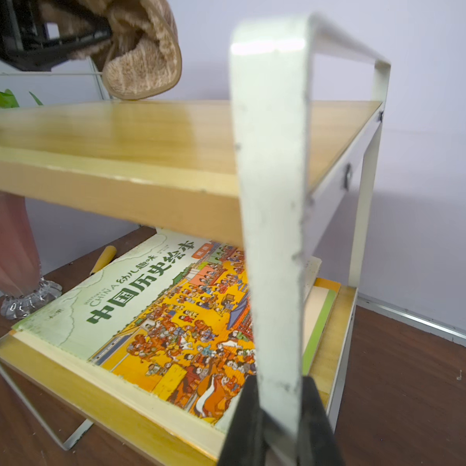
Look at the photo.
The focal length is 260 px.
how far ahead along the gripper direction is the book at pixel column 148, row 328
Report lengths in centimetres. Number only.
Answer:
11.4
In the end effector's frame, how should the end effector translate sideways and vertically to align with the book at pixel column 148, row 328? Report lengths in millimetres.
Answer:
106 left; 94 down
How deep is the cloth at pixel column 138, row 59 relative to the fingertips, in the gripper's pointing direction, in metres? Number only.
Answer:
0.287
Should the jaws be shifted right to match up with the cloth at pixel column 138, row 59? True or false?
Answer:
False.
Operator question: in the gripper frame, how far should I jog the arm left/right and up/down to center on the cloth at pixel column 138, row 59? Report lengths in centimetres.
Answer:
14.6 left; 11.8 up
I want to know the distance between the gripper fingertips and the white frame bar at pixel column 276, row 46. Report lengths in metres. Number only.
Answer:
0.095
